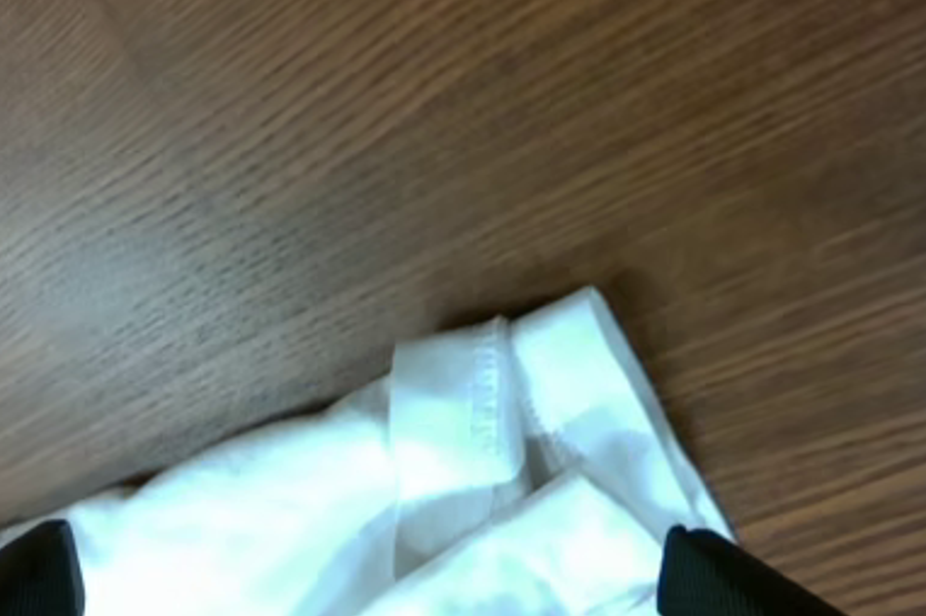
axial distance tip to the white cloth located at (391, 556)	3 inches
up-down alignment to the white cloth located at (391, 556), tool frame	down 3 inches
